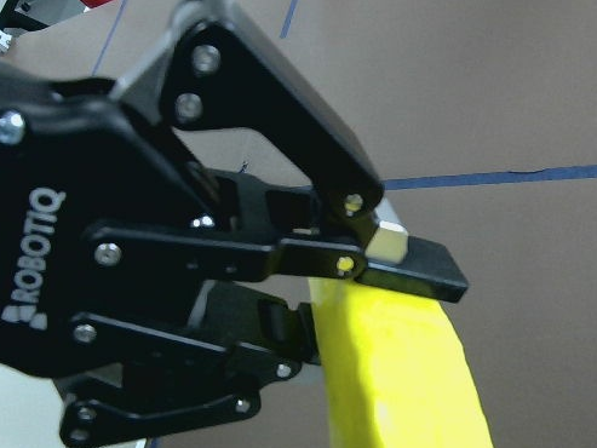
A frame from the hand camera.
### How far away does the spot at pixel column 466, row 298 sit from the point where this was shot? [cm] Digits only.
39.3

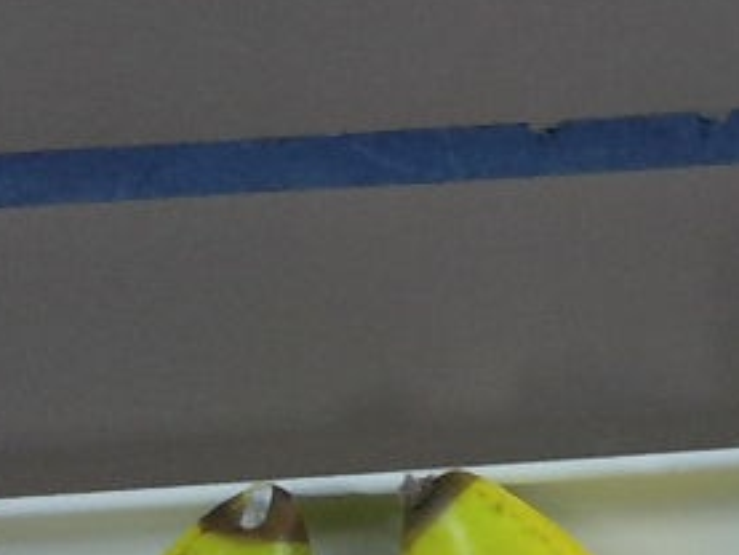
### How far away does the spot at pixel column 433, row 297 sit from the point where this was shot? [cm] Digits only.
22.4

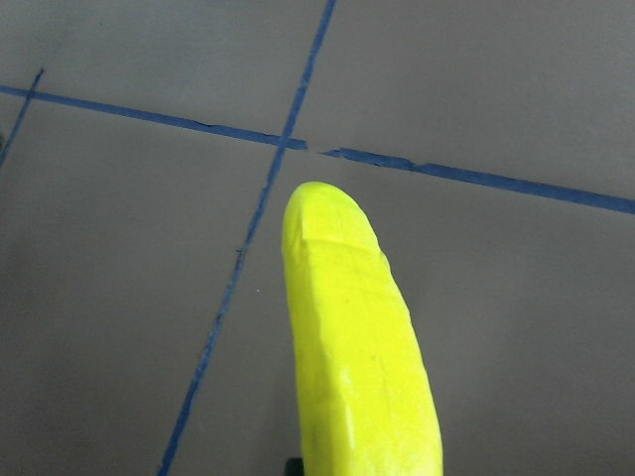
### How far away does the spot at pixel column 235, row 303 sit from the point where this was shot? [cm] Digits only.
41.5

